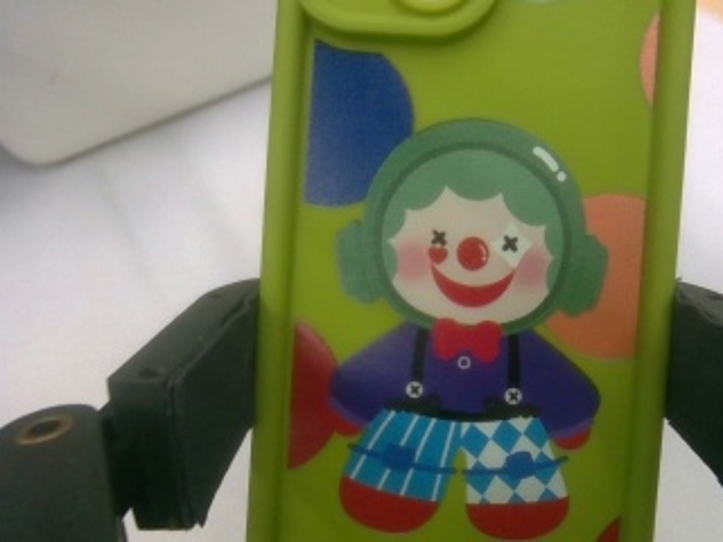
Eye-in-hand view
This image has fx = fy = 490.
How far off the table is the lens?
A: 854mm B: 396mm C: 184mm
C

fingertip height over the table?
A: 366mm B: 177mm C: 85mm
C

